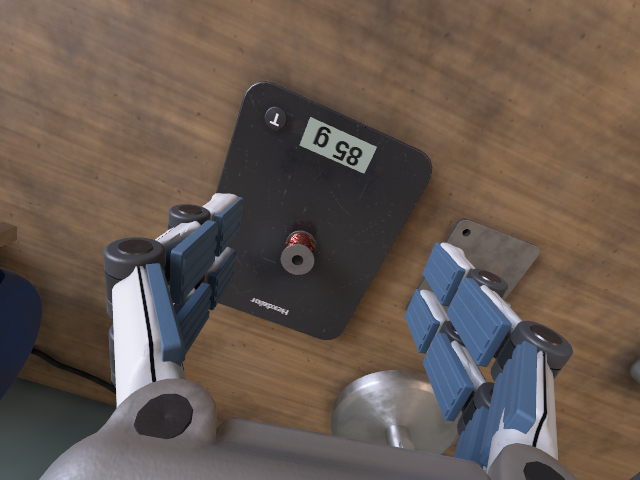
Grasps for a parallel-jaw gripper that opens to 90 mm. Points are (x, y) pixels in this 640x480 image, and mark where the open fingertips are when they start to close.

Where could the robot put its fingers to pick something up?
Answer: [[273, 241], [327, 253]]

